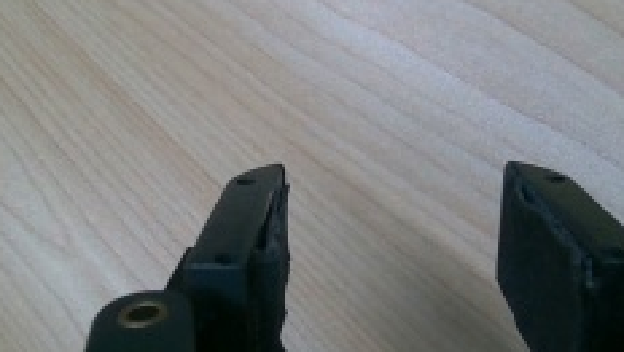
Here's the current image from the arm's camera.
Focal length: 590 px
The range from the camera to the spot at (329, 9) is six inches.
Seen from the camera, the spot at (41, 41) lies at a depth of seven inches.
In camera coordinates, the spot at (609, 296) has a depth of three inches.
